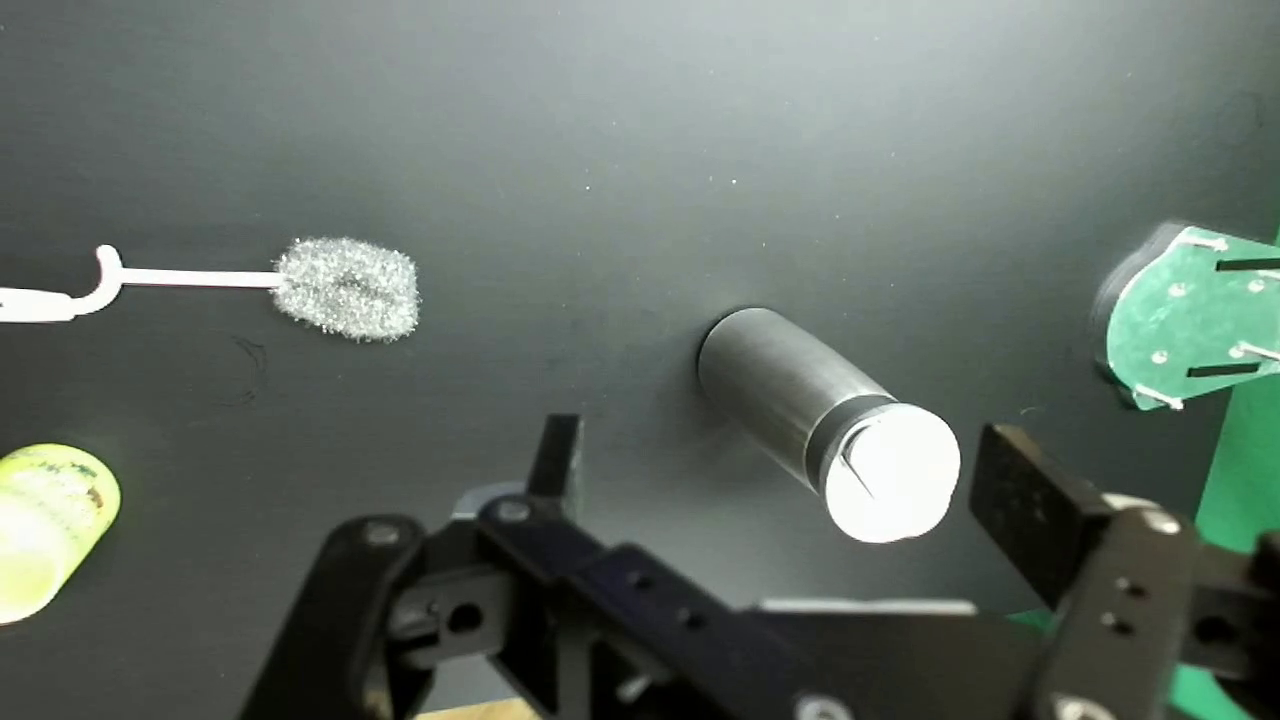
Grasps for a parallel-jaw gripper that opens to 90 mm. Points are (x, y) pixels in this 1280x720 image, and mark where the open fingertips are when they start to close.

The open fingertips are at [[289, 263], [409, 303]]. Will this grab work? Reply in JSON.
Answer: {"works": false, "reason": "too_narrow"}

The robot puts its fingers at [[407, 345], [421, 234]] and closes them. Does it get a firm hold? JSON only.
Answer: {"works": false, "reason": "slips"}

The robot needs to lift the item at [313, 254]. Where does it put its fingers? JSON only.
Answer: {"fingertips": [[347, 224], [349, 338]]}

